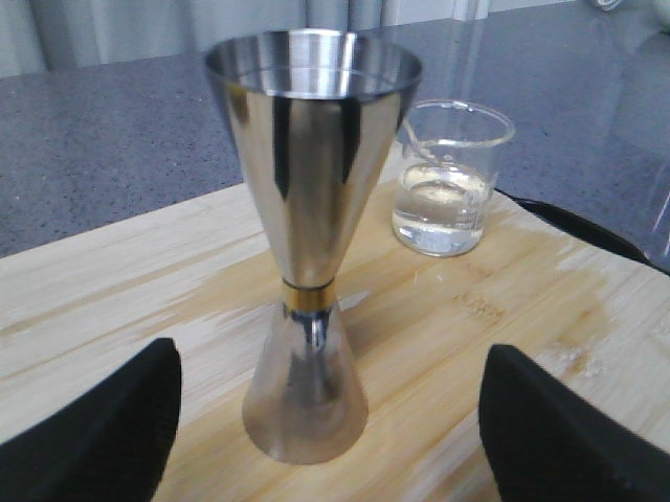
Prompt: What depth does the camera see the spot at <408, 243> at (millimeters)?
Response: 254 mm

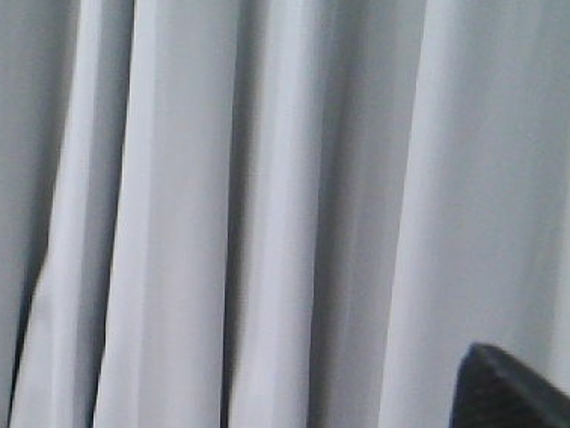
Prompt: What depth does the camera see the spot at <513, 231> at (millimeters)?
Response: 523 mm

